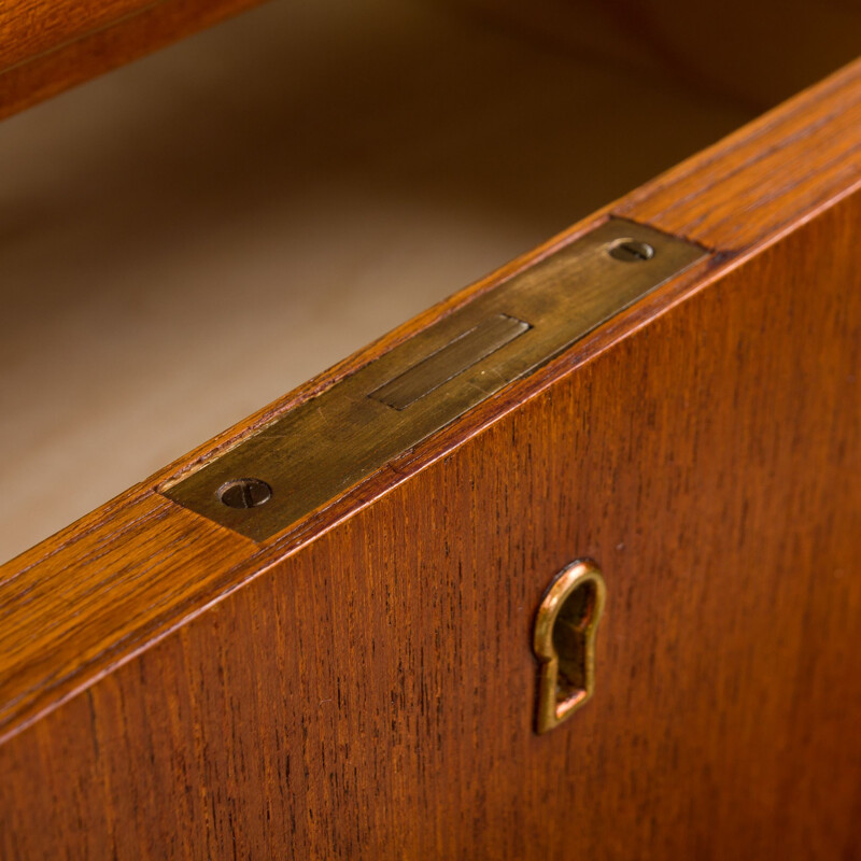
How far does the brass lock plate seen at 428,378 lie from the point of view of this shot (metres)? Close to 0.245 m.
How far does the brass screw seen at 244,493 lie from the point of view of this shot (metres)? Close to 0.231 m.
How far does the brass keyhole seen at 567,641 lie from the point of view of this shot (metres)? Close to 0.272 m.
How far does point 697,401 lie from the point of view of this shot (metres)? Close to 0.267 m.
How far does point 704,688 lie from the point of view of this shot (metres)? Close to 0.304 m.
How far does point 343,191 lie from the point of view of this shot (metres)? Close to 0.325 m.
